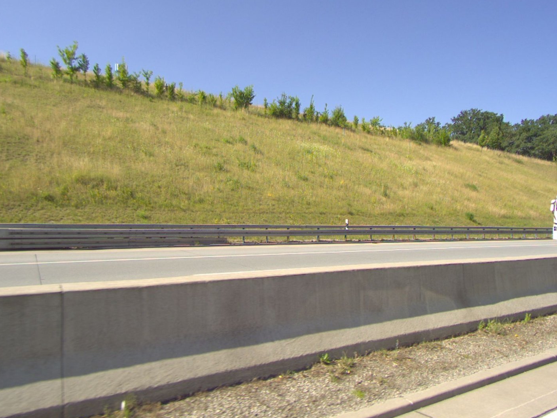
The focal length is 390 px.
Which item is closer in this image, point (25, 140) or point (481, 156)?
point (25, 140)

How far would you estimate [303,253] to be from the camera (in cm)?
1345

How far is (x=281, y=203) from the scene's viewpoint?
82.0 feet

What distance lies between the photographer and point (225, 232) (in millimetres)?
17776

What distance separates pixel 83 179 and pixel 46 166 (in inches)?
91.5

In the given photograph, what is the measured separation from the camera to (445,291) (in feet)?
17.3

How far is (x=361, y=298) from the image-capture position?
4398mm

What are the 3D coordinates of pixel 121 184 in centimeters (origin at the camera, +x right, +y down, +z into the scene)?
(-834, -125, 2013)

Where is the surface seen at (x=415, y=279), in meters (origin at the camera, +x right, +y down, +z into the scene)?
(1.70, 0.85, 4.99)

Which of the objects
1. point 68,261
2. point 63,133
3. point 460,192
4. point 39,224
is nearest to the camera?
point 68,261

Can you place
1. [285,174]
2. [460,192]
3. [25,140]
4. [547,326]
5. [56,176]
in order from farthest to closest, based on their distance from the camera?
[460,192]
[285,174]
[25,140]
[56,176]
[547,326]

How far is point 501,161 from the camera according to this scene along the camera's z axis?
241 ft

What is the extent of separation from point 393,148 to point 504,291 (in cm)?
5084

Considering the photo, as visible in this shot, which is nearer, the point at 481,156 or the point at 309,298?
the point at 309,298

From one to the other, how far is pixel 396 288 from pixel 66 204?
16.9m

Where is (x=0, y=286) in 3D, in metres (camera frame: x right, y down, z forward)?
(-4.68, 1.26, 6.25)

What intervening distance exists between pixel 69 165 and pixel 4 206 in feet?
17.2

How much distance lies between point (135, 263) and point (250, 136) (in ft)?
95.9

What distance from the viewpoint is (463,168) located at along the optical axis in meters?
55.7

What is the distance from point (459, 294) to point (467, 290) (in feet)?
0.74

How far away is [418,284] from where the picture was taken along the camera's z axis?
4.97 m

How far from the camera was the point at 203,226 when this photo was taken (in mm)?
17156

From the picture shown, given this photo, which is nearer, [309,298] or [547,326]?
[309,298]
